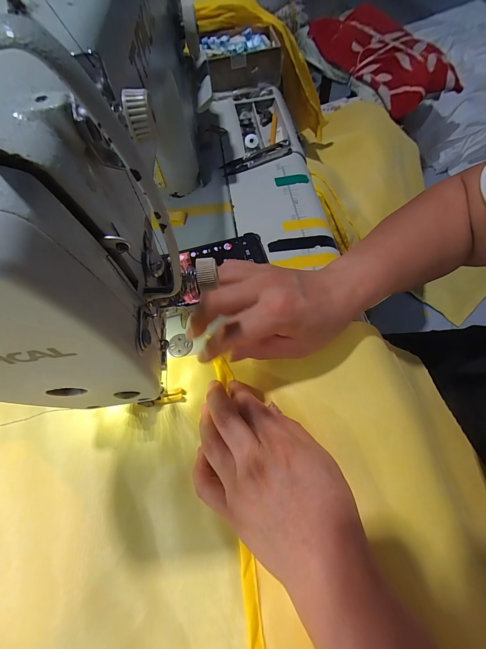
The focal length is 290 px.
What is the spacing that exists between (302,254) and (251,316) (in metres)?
0.155

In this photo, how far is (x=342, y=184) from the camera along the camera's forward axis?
0.709m

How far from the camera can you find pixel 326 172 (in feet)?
2.322

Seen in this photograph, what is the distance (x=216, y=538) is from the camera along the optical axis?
0.209 metres

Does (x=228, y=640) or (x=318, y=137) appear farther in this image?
(x=318, y=137)

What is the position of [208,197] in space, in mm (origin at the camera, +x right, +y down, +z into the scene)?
(-46, -170, 392)

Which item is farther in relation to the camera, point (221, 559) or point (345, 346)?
point (345, 346)

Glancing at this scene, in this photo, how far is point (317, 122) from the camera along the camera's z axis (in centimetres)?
64.8

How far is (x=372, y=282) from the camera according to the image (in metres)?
0.251

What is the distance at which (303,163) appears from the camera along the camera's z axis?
416 millimetres

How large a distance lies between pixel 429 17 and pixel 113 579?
262.9 cm

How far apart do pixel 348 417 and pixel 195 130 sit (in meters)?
0.398

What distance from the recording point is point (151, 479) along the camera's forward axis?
22.9cm

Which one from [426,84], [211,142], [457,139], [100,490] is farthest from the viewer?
[457,139]

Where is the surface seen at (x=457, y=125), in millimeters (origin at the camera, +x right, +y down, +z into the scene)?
(944, -874, 1291)

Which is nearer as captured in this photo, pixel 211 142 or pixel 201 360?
pixel 201 360

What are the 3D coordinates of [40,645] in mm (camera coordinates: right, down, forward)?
(-125, 198, 182)

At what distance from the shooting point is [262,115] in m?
0.478

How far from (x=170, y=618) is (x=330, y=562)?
4.44 inches

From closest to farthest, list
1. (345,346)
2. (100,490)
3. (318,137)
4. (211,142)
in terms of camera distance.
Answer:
(100,490)
(345,346)
(211,142)
(318,137)

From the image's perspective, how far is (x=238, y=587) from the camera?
19.5cm

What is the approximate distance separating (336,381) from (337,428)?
3.9 centimetres

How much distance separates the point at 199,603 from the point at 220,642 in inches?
0.92
